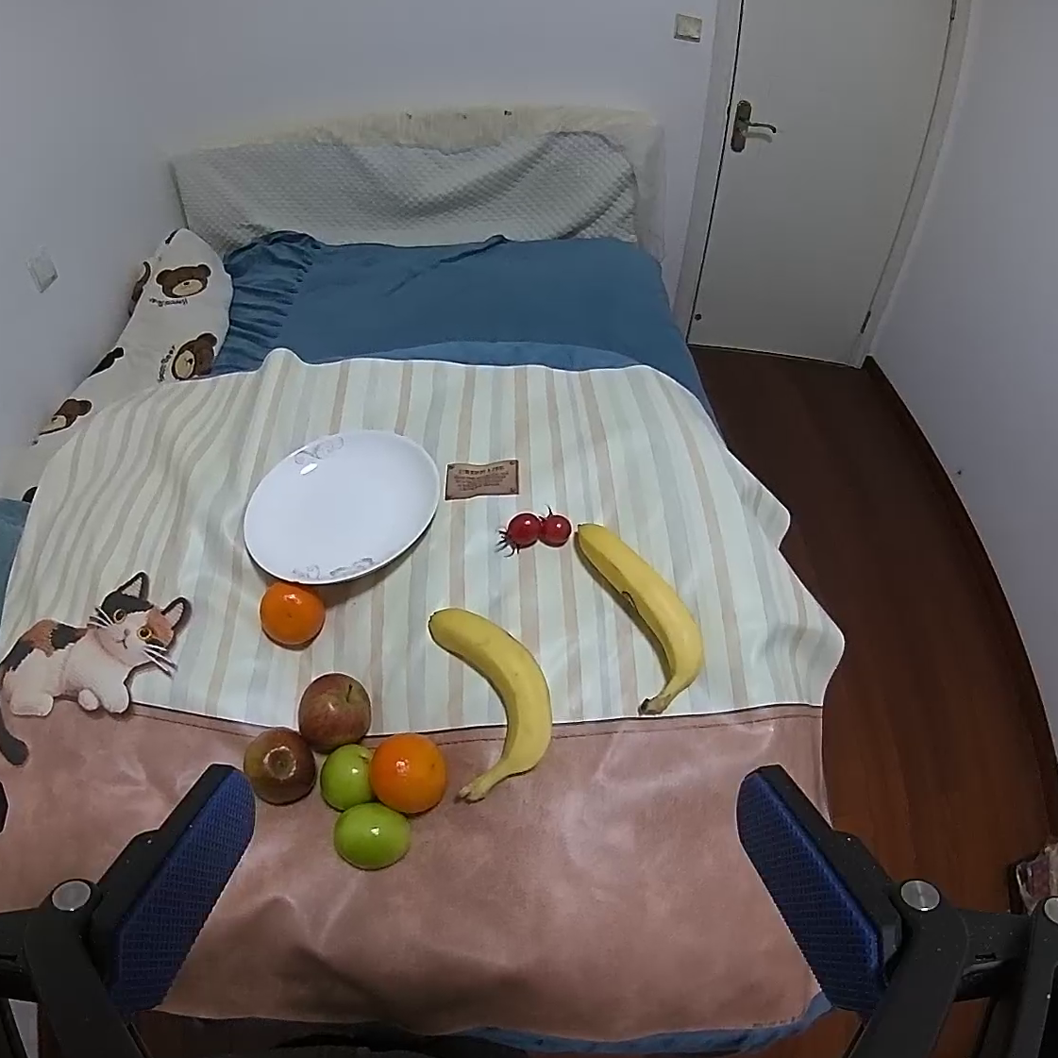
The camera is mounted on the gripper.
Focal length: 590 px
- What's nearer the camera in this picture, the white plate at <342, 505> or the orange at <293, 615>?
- The orange
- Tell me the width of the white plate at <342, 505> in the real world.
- 20.9cm
